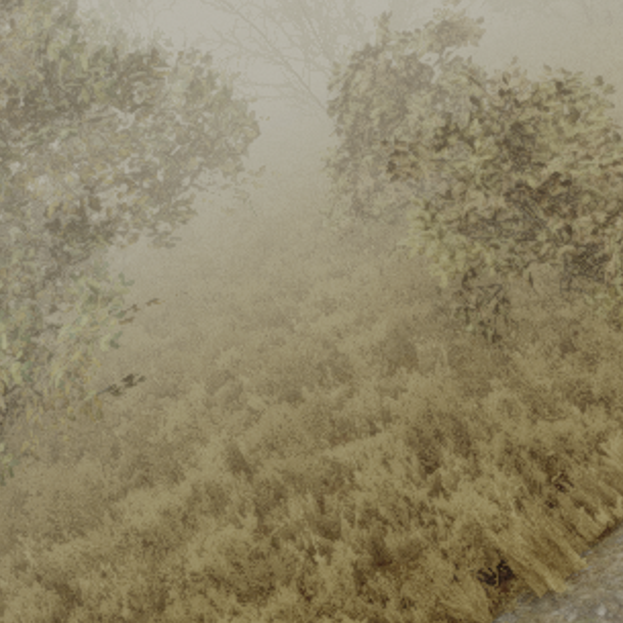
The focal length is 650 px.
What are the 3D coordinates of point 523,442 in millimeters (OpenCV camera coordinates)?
(1410, 870, 5153)

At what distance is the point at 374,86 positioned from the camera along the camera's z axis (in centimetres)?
951

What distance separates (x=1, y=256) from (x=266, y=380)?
4.02 m

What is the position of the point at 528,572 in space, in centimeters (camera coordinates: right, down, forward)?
(116, 144, 428)

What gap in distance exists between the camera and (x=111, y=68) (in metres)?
6.93

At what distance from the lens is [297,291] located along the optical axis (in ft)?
35.2

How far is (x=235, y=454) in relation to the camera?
23.5ft

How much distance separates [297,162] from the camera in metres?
20.6

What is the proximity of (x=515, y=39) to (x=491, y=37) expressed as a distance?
149 inches

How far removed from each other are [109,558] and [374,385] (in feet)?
9.82

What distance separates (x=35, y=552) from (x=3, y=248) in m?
3.80

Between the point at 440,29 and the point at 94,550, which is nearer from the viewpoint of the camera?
the point at 94,550

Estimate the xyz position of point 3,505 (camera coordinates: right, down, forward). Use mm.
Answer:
(-3878, 2428, 7934)

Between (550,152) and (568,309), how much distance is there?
1419mm

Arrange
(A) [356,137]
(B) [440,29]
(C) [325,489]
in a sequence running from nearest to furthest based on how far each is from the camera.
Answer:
(C) [325,489] < (B) [440,29] < (A) [356,137]

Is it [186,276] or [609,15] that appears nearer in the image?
[186,276]

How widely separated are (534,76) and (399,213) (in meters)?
6.57

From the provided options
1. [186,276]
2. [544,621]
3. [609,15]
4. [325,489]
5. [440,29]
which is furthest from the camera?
[609,15]

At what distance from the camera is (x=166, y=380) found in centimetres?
967

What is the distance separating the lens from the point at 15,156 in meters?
6.77

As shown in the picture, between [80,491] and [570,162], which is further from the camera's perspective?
[80,491]

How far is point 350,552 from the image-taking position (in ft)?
16.1

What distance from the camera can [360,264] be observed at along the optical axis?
1041 cm
